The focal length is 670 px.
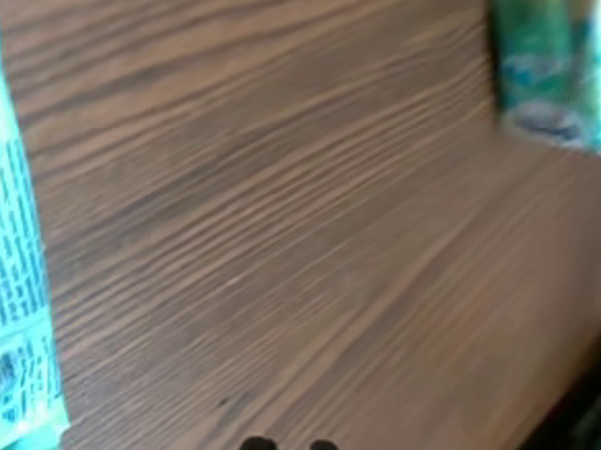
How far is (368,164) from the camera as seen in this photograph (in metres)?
0.259

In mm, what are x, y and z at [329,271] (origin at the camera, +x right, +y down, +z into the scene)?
(11, 18, 260)

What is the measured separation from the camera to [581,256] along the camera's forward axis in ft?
1.396

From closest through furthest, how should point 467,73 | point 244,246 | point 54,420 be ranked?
point 54,420 < point 244,246 < point 467,73

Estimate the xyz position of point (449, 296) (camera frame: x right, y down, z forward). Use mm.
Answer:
(72, 35, 327)

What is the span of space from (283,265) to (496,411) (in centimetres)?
22.5

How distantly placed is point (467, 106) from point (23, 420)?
8.55 inches

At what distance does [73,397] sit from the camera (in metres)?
0.196

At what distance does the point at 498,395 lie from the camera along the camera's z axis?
0.399m

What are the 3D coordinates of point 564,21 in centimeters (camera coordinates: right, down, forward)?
(10.2, -7.8, 26.1)

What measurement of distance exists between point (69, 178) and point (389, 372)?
7.32 inches

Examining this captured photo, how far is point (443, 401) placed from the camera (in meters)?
0.354

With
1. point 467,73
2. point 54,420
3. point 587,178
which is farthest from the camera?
point 587,178

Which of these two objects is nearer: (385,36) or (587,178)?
(385,36)

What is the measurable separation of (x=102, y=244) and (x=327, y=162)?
8.9cm

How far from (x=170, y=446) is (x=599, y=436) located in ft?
1.075

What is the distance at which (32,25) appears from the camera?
0.523ft

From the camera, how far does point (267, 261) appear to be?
236 mm

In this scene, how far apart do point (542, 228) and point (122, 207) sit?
26.2 cm

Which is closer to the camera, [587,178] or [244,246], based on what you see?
[244,246]

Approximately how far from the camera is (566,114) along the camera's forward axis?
28.2 cm

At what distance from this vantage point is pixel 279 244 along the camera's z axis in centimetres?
23.8
